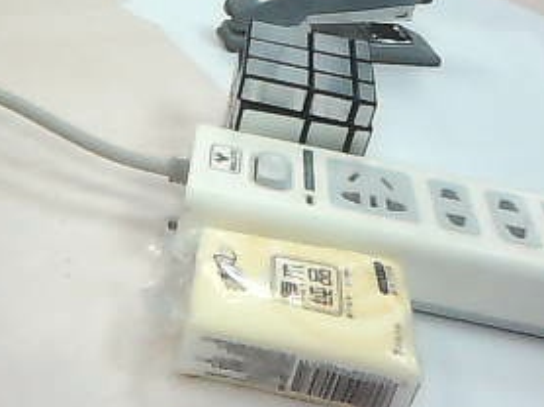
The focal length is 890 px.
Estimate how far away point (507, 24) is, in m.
0.61
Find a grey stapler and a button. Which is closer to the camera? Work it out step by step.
Grey stapler: at (357, 4), depth ≈ 51.2 cm
Button: at (274, 173), depth ≈ 34.9 cm
Depths: 34.9 < 51.2
Closer to the camera: button
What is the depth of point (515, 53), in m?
0.57
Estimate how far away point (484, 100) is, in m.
0.51
